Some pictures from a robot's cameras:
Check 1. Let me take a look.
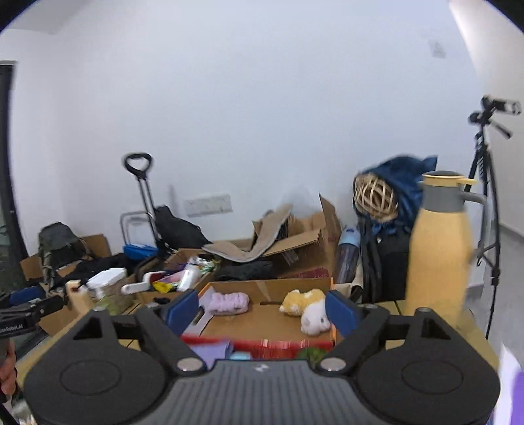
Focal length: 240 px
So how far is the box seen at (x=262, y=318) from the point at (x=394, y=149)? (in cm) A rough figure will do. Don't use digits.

ninety centimetres

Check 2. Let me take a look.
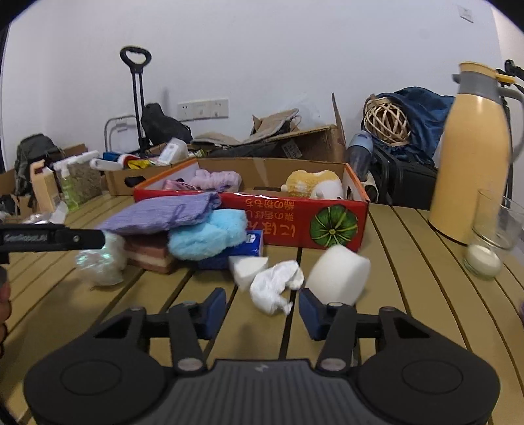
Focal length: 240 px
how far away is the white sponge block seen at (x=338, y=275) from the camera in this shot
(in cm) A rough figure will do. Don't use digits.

eighteen centimetres

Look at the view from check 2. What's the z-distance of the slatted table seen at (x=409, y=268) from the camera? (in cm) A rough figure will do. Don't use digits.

twenty-six centimetres

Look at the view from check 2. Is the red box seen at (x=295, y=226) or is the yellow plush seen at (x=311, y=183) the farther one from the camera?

the yellow plush

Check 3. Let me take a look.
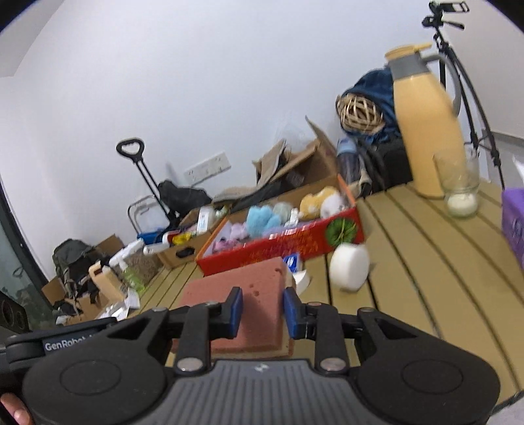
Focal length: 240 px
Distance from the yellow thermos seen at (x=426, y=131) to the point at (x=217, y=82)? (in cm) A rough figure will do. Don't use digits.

one hundred centimetres

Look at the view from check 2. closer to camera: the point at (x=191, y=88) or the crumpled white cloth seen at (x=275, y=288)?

the crumpled white cloth seen at (x=275, y=288)

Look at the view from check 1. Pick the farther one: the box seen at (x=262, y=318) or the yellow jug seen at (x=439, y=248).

the box

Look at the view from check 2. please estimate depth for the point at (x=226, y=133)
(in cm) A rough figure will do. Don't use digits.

one hundred two centimetres

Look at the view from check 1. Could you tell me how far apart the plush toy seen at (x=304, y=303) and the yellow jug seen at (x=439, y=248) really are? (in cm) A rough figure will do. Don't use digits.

thirty-one centimetres

